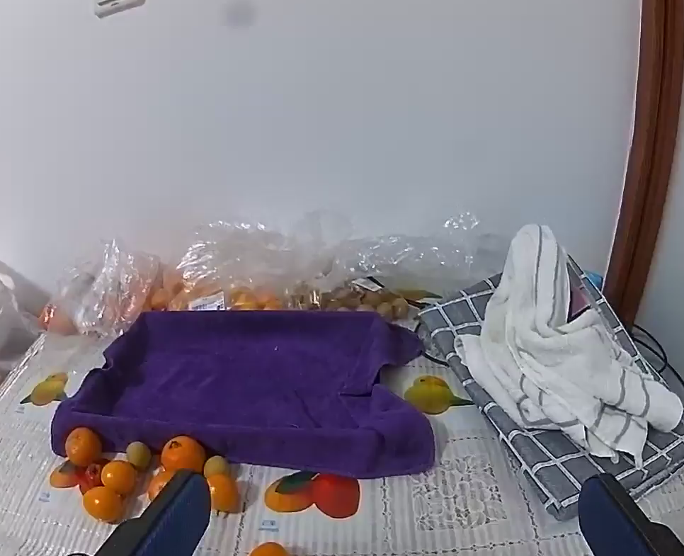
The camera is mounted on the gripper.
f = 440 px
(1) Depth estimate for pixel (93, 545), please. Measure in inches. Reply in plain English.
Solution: Pixel (93, 545) sits about 11.1 inches away.
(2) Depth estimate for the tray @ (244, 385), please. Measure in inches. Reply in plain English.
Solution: The tray @ (244, 385) sits about 18.3 inches away.
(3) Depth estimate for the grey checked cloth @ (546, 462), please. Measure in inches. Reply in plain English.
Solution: The grey checked cloth @ (546, 462) sits about 12.5 inches away.
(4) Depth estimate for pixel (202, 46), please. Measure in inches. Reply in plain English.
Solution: Pixel (202, 46) sits about 21.4 inches away.
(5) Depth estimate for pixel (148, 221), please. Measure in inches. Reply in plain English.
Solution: Pixel (148, 221) sits about 25.9 inches away.
